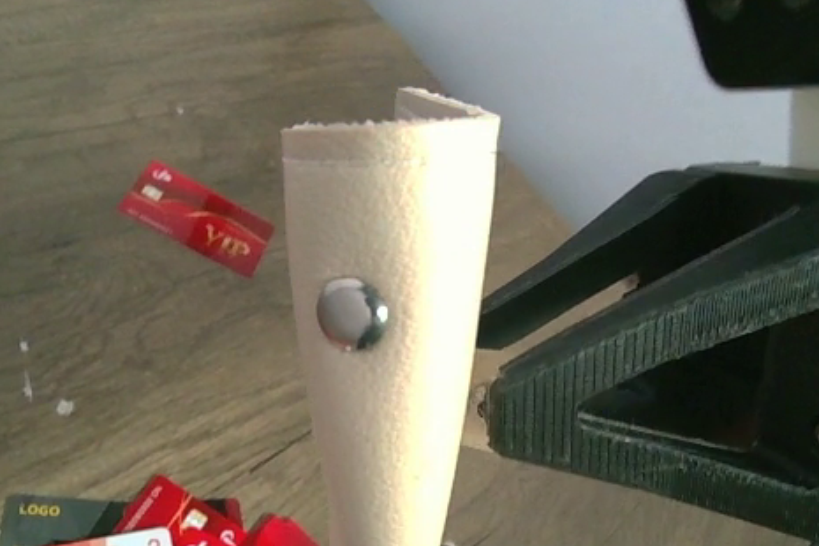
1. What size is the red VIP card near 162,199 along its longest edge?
8.5 centimetres
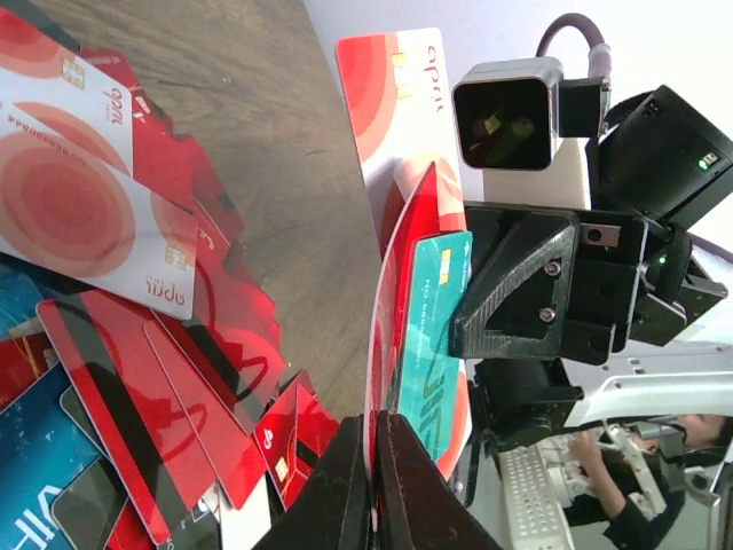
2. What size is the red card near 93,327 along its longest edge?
8.6 centimetres
